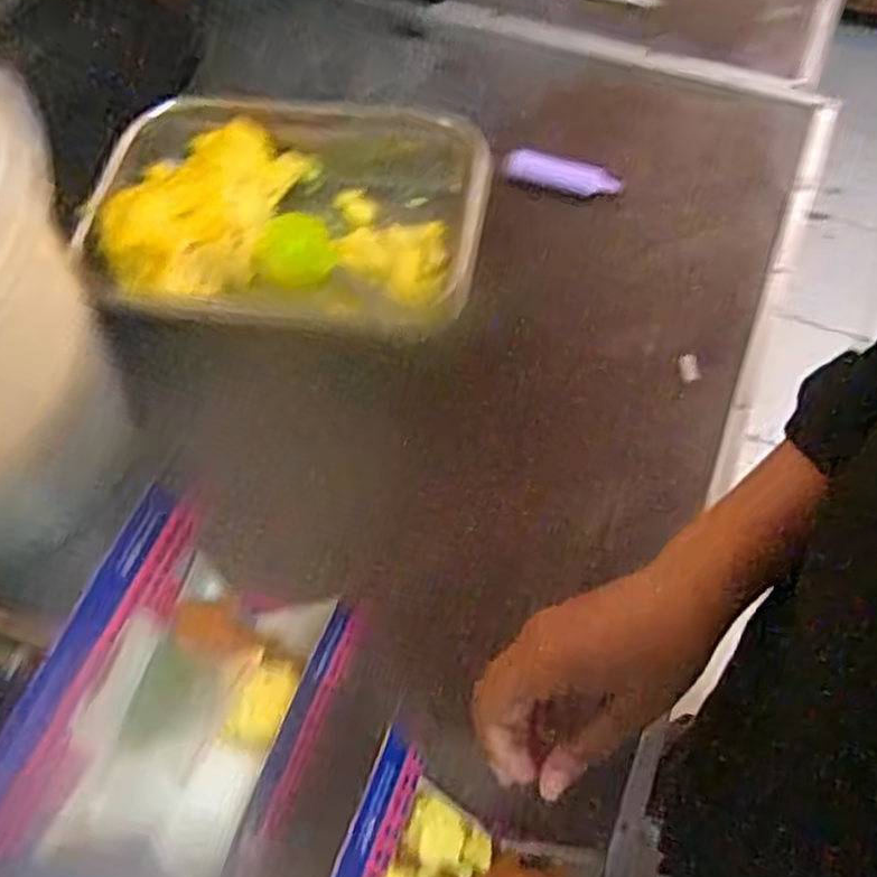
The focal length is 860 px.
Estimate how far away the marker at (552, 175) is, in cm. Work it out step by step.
Edges: (500, 162), (621, 193)
True span parallel to the image plane ≈ 10.6 cm
Span in the image = √((621 - 500)² + (193 - 162)²) = 125 px
Distance from the camera = focal length · true span / span in the image = 860 · 10.6 / 125 = 72.9 cm
